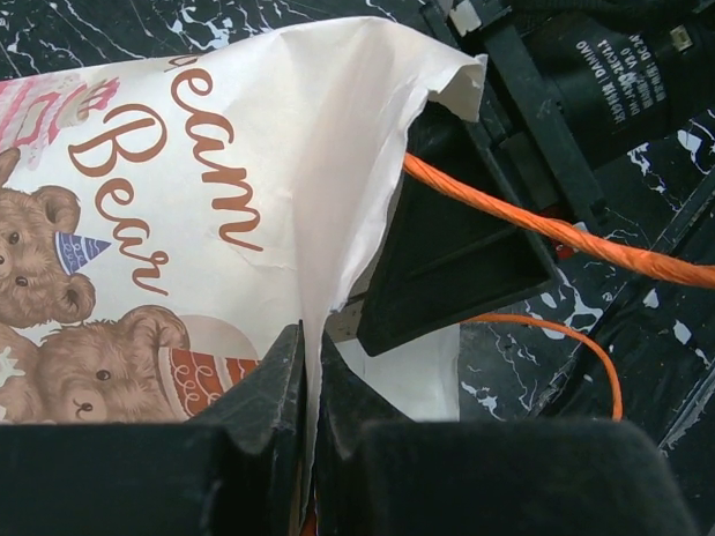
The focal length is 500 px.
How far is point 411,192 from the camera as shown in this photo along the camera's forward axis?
0.18m

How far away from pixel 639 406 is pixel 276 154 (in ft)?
1.01

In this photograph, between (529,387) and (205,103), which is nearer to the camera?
(205,103)

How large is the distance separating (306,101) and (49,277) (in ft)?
0.32

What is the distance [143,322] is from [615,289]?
31.1cm

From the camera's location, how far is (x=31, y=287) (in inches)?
5.90

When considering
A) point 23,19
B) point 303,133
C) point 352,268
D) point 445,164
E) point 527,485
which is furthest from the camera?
point 23,19

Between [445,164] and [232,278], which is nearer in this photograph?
[232,278]

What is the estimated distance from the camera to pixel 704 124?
384 millimetres

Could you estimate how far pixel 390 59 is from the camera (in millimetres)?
134

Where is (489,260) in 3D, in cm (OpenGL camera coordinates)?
(4.7, 0.3, -18.3)

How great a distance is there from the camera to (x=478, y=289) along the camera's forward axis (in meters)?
0.19

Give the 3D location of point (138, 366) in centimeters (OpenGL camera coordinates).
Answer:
(-6.8, -3.0, -14.8)

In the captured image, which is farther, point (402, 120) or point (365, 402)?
point (402, 120)

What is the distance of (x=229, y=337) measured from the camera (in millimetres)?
146

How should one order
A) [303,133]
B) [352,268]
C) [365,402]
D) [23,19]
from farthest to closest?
[23,19] → [303,133] → [352,268] → [365,402]

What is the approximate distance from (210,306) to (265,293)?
0.02 meters

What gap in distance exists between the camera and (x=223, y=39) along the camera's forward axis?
331mm

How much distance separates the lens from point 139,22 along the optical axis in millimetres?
323

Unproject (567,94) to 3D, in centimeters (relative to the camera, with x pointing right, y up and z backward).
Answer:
(6.7, 5.6, -16.7)

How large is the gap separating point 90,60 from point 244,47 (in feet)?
0.77

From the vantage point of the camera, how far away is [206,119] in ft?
0.46

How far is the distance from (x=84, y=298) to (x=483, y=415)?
25.0cm
